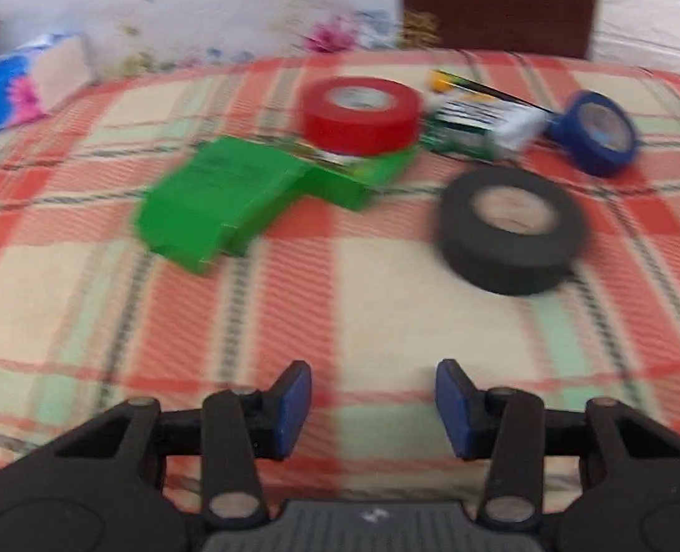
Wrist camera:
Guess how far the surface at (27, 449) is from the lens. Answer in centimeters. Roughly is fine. 14 cm
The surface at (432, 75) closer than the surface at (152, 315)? No
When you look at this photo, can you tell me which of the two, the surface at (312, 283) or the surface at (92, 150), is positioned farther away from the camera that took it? The surface at (92, 150)
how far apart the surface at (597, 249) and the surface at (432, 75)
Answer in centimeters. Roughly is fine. 19 cm
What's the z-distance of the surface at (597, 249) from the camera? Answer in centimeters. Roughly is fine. 21 cm
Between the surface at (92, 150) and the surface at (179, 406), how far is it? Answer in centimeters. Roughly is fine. 23 cm
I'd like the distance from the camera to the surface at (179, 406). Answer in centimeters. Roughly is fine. 16 cm
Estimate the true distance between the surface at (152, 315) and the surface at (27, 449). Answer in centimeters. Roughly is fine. 8 cm
